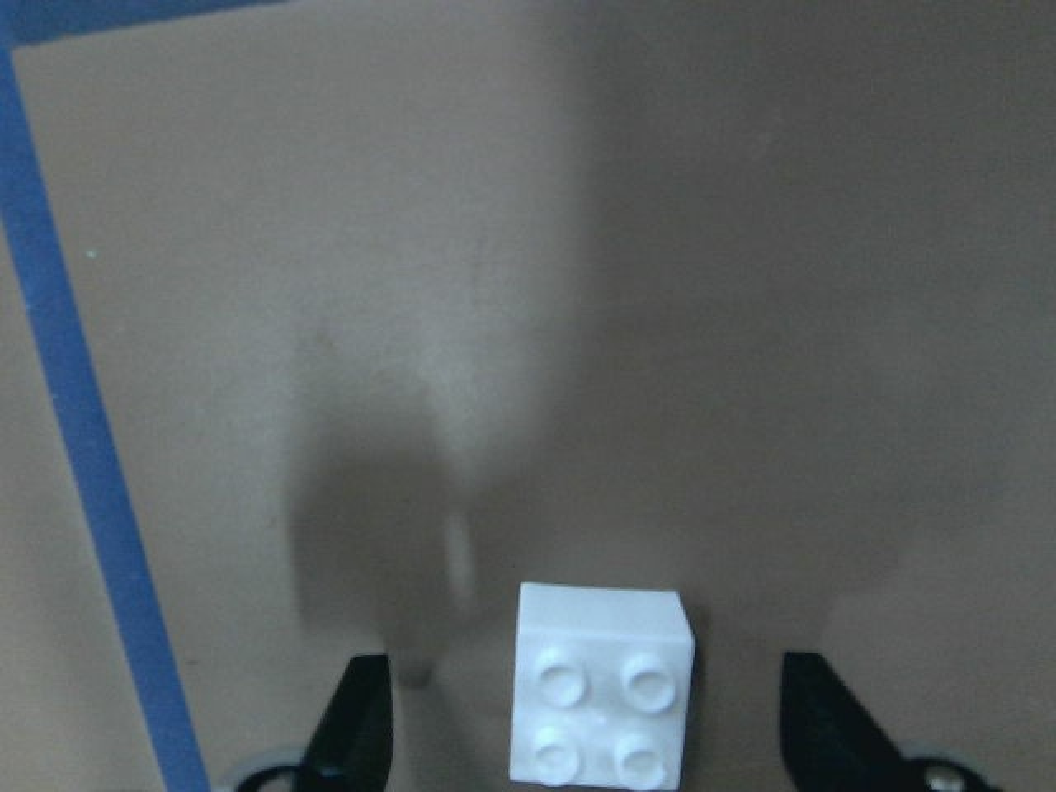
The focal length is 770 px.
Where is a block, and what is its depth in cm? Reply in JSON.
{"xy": [603, 669], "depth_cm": 14.5}
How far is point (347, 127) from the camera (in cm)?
13.8
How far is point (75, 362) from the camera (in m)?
0.149
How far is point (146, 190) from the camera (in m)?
0.141
